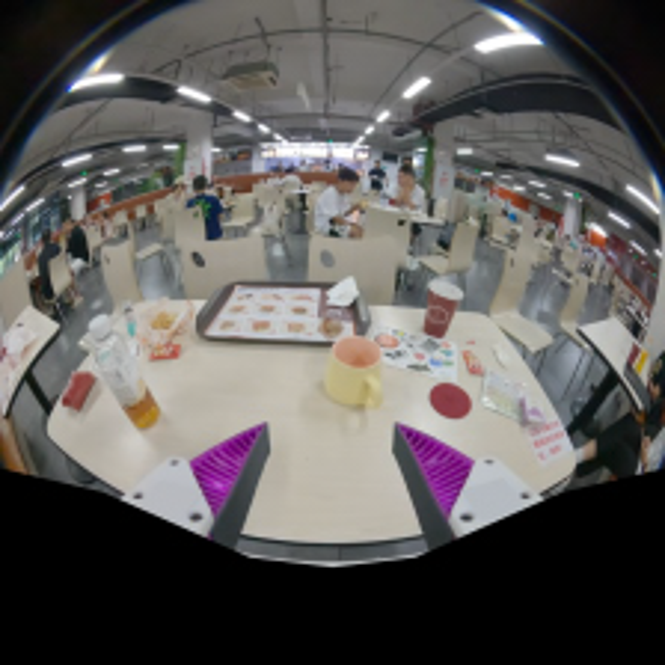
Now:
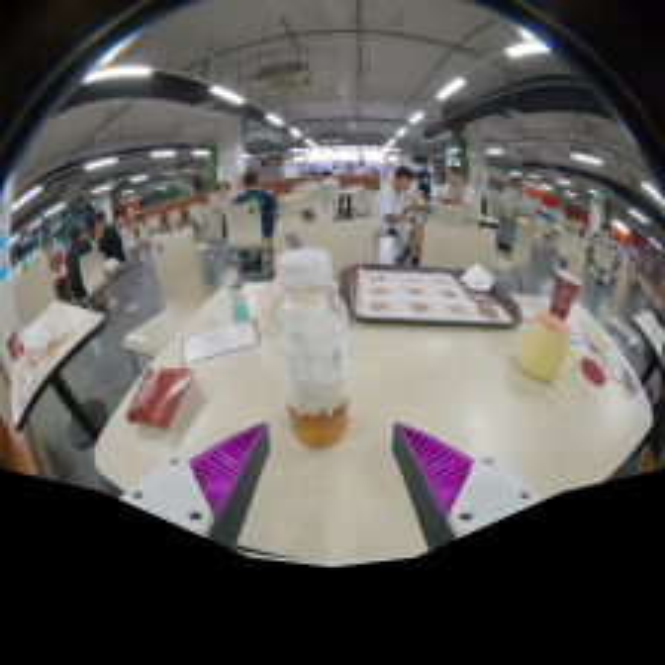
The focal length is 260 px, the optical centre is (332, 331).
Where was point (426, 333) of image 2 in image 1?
[251, 351]
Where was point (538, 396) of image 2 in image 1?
[330, 422]
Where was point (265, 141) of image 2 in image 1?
[235, 135]
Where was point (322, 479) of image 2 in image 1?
[136, 448]
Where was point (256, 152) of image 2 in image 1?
[226, 146]
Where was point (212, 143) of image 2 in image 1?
[182, 138]
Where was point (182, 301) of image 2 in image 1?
[125, 305]
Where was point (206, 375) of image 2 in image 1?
[104, 377]
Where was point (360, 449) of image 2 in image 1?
[160, 435]
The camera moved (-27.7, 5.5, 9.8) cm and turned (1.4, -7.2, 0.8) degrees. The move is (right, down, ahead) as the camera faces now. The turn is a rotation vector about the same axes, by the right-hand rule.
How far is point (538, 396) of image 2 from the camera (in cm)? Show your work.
In image 1: (330, 422)
Lens distortion: too large to triangulate
Depth by eye ≈ 30.1 cm
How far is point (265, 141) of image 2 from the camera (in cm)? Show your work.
In image 1: (235, 135)
Lens distortion: too large to triangulate
Depth by eye ≈ 604.6 cm
